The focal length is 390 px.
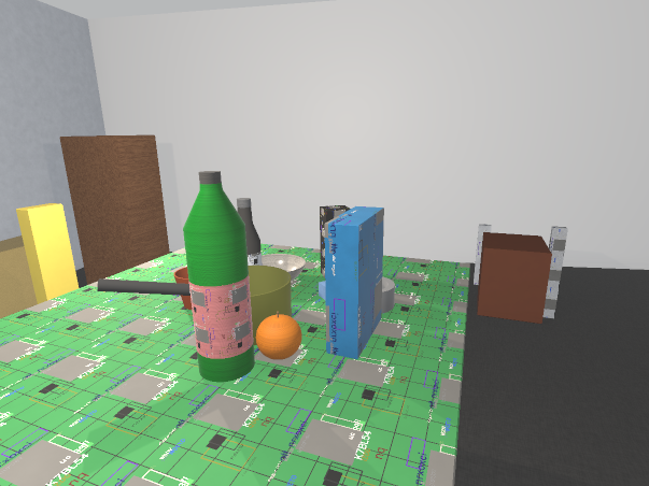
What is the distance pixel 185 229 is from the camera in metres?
0.54

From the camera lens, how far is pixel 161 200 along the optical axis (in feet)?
8.64

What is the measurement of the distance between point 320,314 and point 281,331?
200mm

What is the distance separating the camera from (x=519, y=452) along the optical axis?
1629 mm

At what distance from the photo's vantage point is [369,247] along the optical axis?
2.128ft

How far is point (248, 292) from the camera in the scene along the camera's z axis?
0.59 meters

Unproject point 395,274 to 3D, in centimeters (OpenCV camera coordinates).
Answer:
(18.8, 8.4, 102.6)

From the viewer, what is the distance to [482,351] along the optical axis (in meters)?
2.39

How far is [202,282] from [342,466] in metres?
0.29

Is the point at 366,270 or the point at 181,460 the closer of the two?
the point at 181,460

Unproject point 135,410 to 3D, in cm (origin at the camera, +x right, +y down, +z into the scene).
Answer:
(-25.9, 22.9, 52.8)

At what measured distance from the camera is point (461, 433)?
1732 mm

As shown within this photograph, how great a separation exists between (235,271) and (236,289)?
1.10 inches

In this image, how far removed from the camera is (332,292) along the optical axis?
0.63 metres

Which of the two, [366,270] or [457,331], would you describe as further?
[457,331]

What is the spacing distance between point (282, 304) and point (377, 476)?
1.133 ft

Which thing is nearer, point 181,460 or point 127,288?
point 181,460
